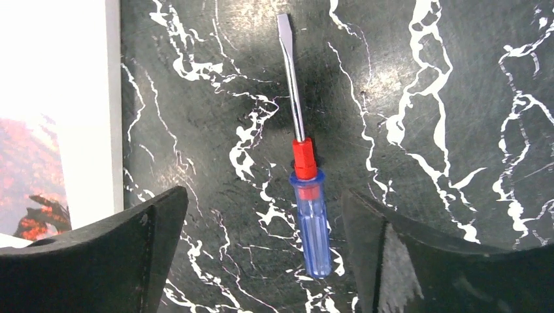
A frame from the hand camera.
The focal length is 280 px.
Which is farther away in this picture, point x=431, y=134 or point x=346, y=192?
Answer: point x=431, y=134
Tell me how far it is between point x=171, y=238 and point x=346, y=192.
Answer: around 87 mm
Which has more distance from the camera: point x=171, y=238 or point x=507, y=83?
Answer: point x=507, y=83
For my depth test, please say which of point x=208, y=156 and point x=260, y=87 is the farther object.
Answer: point x=208, y=156
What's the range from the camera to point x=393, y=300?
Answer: around 86 mm
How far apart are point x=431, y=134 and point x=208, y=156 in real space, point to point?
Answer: around 151 mm
